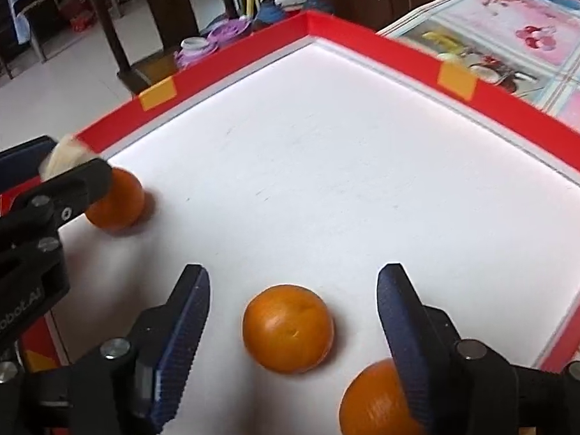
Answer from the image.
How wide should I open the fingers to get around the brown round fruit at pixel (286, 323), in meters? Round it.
approx. 0.03 m

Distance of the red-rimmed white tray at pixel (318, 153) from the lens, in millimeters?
approx. 217 mm

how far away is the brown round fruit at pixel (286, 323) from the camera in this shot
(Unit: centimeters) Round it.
approx. 13 cm

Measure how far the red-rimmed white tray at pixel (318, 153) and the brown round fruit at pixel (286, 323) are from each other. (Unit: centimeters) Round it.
approx. 11 cm

